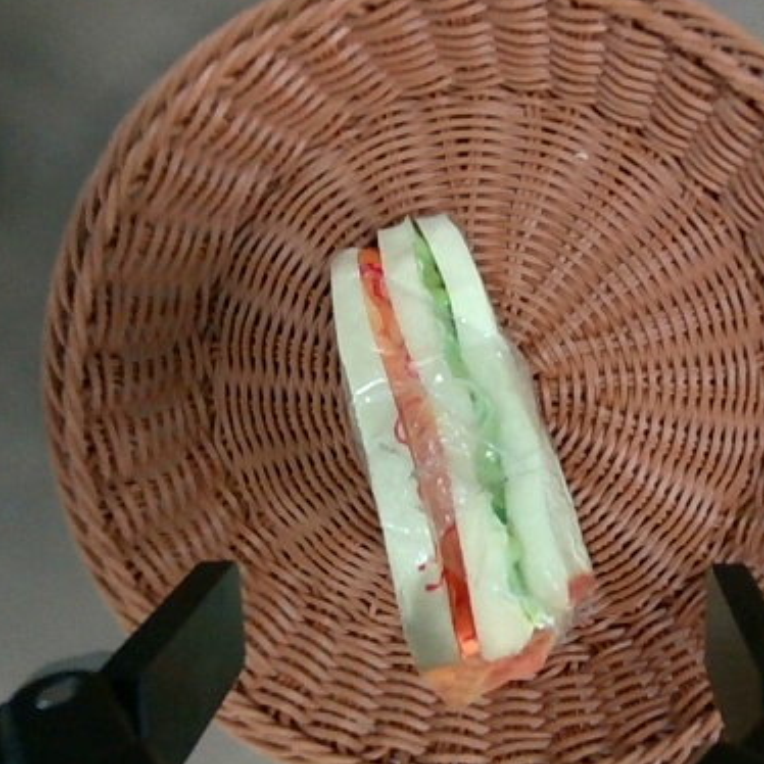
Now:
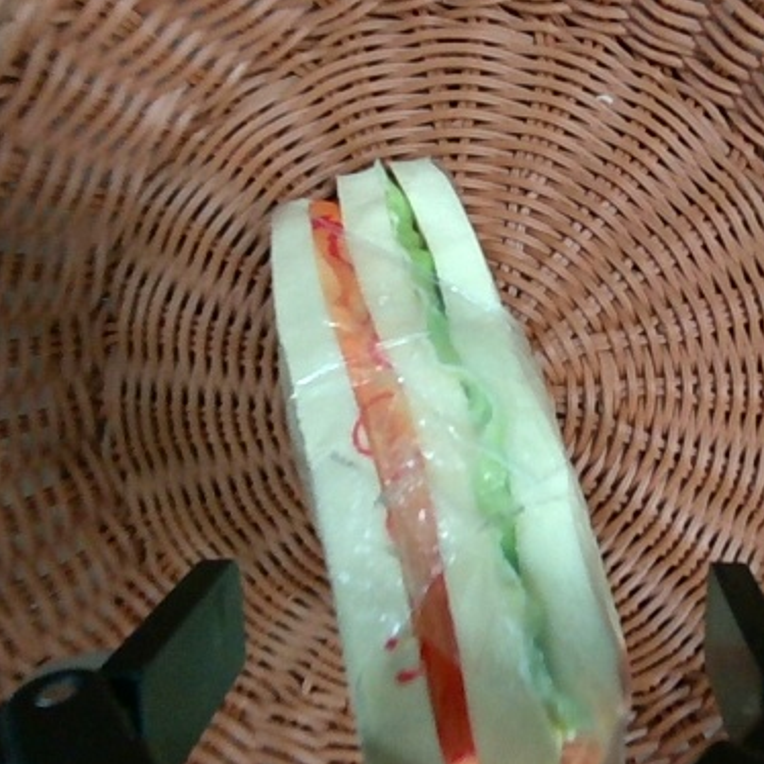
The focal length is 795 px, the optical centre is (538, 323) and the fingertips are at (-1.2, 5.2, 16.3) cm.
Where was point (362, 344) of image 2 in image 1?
[400, 363]
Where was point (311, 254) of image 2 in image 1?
[360, 294]
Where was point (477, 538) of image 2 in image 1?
[476, 499]
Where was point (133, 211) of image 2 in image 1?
[227, 257]
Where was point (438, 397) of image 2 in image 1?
[451, 401]
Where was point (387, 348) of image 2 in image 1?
[417, 366]
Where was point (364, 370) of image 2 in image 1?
[401, 383]
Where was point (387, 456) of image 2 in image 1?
[417, 444]
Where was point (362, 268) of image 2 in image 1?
[397, 305]
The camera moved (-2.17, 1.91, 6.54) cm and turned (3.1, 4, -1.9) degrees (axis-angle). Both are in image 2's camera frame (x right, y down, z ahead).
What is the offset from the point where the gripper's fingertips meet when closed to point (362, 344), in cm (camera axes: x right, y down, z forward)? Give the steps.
Same point in image 1: (400, 363)
Lens distortion: small
Corrected for the turn = (400, 363) rotated by (-3.1, -4, 1.9) degrees = (339, 402)
Disparity in y = 402 - 344 = 58 px
Pixels from centre = 402 - 323 = 79 px
Depth = (focal length * move down - pixels from centre * move ahead) / disparity = (795 * 1.91 - 79 * 6.54) / 58 = (1518.45 - 516.66) / 58 = 1001.79 / 58 = 17.3 cm
Right of the camera = (x - centre x) * depth / focal length = (362 - 538) * 17.3 / 795 = -3.8 cm
Down from the camera = (y - centre y) * depth / focal length = (344 - 323) * 17.3 / 795 = 0.5 cm
Offset = (right, down, depth) - fingertips = (-3.8, 0.5, 17.3) - (-1.2, 5.2, 16.3) = (-2.6, -4.7, 1.0) cm
Would closing now pinch that exact spot? no
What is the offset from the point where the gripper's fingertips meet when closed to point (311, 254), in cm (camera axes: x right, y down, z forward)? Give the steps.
Same point in image 1: (360, 294)
Lens distortion: small
Corrected for the turn = (360, 294) rotated by (-3.1, -4, 1.9) degrees = (301, 330)
Disparity in y = 330 - 254 = 76 px
Pixels from centre = 330 - 323 = 7 px
Depth = (focal length * move down - pixels from centre * move ahead) / disparity = (795 * 1.91 - 7 * 6.54) / 76 = (1518.45 - 45.78) / 76 = 1472.67 / 76 = 19.4 cm
Right of the camera = (x - centre x) * depth / focal length = (311 - 538) * 19.4 / 795 = -5.5 cm
Down from the camera = (y - centre y) * depth / focal length = (254 - 323) * 19.4 / 795 = -1.7 cm
Offset = (right, down, depth) - fingertips = (-5.5, -1.7, 19.4) - (-1.2, 5.2, 16.3) = (-4.3, -6.9, 3.1) cm
Would closing now pinch that exact spot? no
